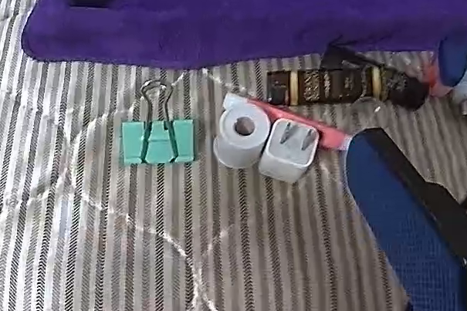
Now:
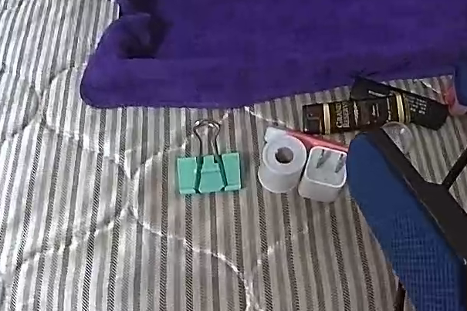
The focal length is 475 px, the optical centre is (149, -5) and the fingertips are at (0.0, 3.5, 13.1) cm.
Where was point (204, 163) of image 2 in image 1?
[152, 130]
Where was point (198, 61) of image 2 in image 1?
[155, 15]
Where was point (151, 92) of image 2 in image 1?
[100, 45]
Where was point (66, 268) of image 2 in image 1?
out of view
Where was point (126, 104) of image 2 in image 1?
[71, 58]
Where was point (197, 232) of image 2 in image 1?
[141, 208]
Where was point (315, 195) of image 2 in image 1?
[277, 174]
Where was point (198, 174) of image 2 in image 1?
[146, 142]
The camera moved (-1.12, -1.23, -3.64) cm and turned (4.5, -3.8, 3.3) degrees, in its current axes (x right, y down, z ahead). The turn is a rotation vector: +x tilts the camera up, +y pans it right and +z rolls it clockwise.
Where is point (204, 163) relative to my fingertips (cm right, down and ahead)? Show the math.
In image 1: (152, 130)
Lens distortion: too large to triangulate
Estimated depth ≈ 29.3 cm
Right of the camera ≈ 3.5 cm
Down from the camera ≈ 10.9 cm
From the fingertips = (right, down, depth) - fingertips = (3.5, 10.9, 29.3) - (0.0, 3.5, 13.1) = (3.5, 7.4, 16.2) cm
Would the fingertips close on that exact spot? no
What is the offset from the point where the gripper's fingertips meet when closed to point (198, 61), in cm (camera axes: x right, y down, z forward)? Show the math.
In image 1: (155, 15)
Lens distortion: too large to triangulate
Estimated depth ≈ 32.8 cm
Right of the camera = (x - centre x) · depth / focal length = (198 - 149) · 32.8 / 475 = 3.4 cm
Down from the camera = (y - centre y) · depth / focal length = (61 - (-5)) · 32.8 / 475 = 4.6 cm
From the fingertips = (right, down, depth) - fingertips = (3.4, 4.6, 32.8) - (0.0, 3.5, 13.1) = (3.4, 1.1, 19.7) cm
Would the fingertips close on that exact spot? no
